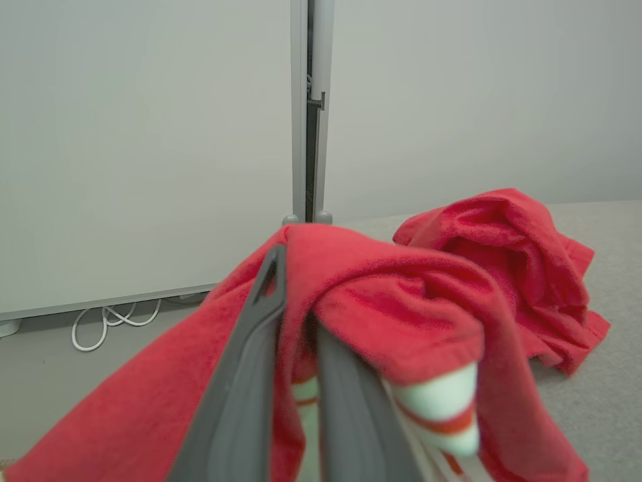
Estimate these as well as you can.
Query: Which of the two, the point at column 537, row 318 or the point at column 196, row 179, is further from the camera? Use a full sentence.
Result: Depth comparison of the point at column 537, row 318 and the point at column 196, row 179: the farther is the point at column 196, row 179.
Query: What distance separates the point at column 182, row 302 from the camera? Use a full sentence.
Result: The distance from the camera to the point at column 182, row 302 comes out to 33.0 inches.
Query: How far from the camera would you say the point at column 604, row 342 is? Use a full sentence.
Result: The camera sees the point at column 604, row 342 at a depth of 10.7 inches.
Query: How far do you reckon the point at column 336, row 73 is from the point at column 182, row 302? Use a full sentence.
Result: The point at column 182, row 302 lies at a distance from the point at column 336, row 73 of about 26.0 inches.
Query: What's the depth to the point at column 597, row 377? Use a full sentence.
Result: The camera sees the point at column 597, row 377 at a depth of 9.5 inches.
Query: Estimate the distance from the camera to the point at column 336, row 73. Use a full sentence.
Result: Seen from the camera, the point at column 336, row 73 lies at a depth of 25.0 inches.
